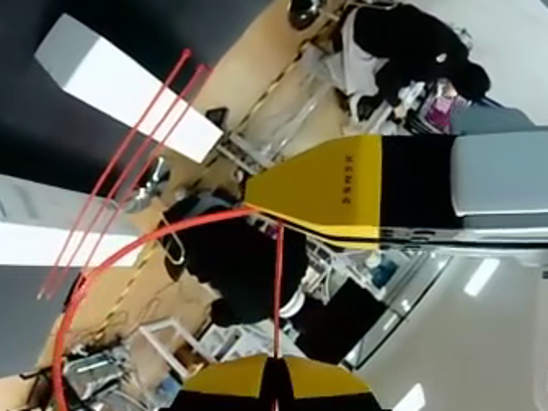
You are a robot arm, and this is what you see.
From the lens, the point at (170, 44) is about 0.45 meters away.
From where the picture was taken, the point at (375, 155) is about 0.09 meters away.
By my estimate, the point at (307, 204) is 0.10 meters from the camera.
From the lens, the point at (220, 178) is about 2.47 meters away.
The z-distance from the camera to the point at (141, 255) is 2.28 meters.
The range from the camera to the point at (406, 346) is 4.52 meters.
